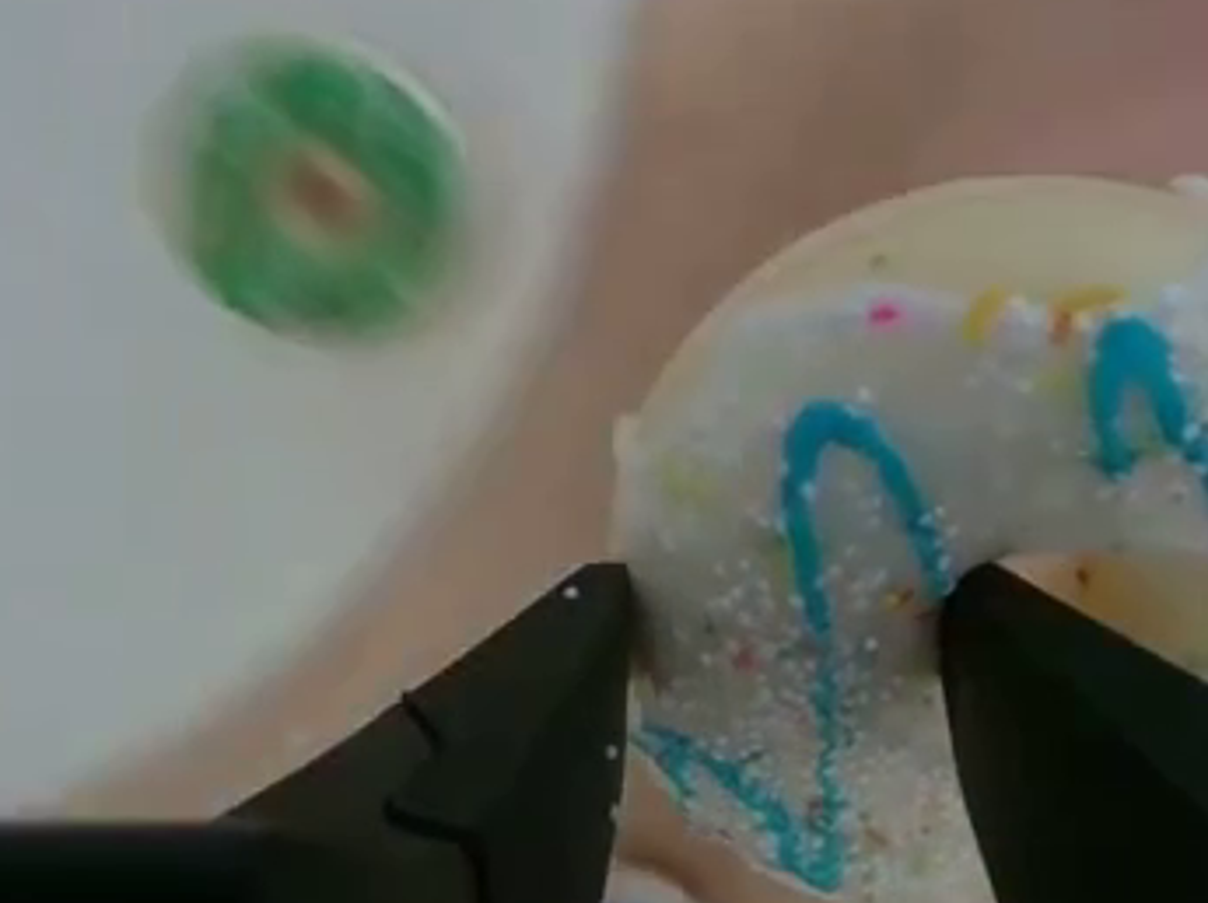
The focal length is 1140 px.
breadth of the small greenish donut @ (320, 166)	4.6 cm
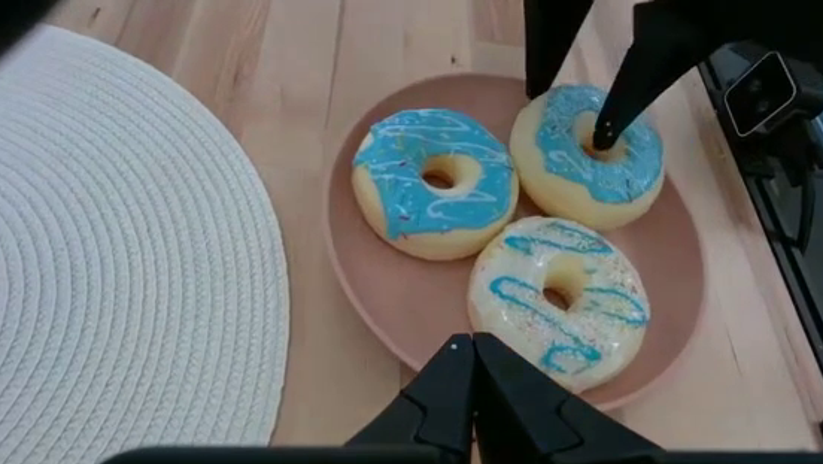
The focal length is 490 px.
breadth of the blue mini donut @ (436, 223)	7.8 cm
